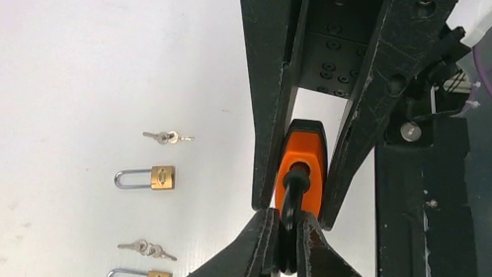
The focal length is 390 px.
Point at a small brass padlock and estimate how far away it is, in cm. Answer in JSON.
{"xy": [162, 174], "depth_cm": 49.7}
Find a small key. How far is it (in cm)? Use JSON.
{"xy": [160, 253], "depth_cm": 47.9}
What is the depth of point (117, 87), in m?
0.54
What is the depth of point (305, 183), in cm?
16.2
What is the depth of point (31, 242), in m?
0.47
